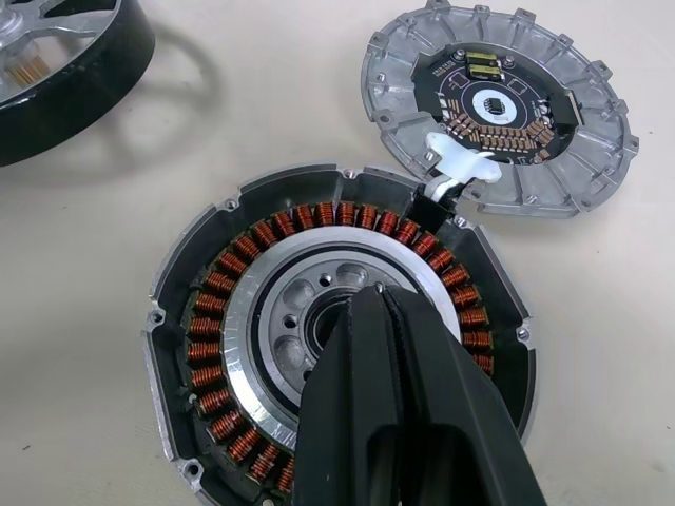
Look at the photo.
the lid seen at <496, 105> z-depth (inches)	5
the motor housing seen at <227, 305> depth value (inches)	4
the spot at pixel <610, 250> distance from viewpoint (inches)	6
